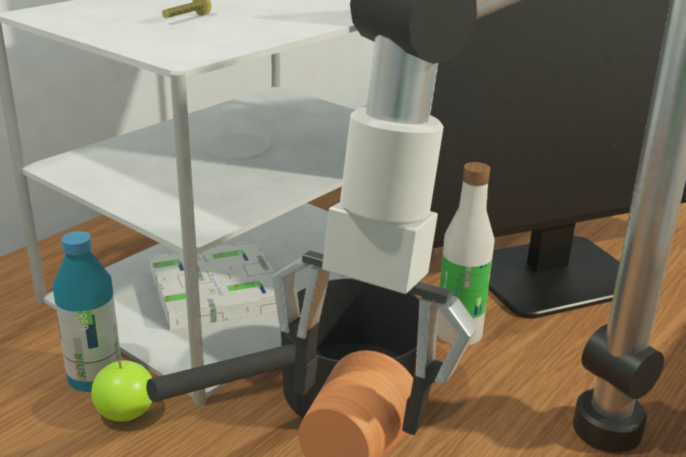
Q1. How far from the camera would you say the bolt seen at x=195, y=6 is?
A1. The bolt seen at x=195, y=6 sits 36.6 inches from the camera.

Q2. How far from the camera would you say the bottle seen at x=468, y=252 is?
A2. The bottle seen at x=468, y=252 sits 38.4 inches from the camera.

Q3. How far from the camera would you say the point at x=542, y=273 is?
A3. The point at x=542, y=273 sits 46.5 inches from the camera.

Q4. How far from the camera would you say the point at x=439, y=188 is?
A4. The point at x=439, y=188 sits 41.0 inches from the camera.

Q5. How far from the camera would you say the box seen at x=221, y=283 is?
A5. The box seen at x=221, y=283 sits 43.1 inches from the camera.

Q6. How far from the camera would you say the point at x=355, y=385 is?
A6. The point at x=355, y=385 sits 24.3 inches from the camera.

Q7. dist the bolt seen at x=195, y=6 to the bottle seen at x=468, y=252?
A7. The 3D distance between the bolt seen at x=195, y=6 and the bottle seen at x=468, y=252 comes to 16.7 inches.

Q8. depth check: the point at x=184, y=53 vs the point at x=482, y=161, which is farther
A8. Ranking the point at x=184, y=53 and the point at x=482, y=161 by depth, the farther comes out as the point at x=482, y=161.

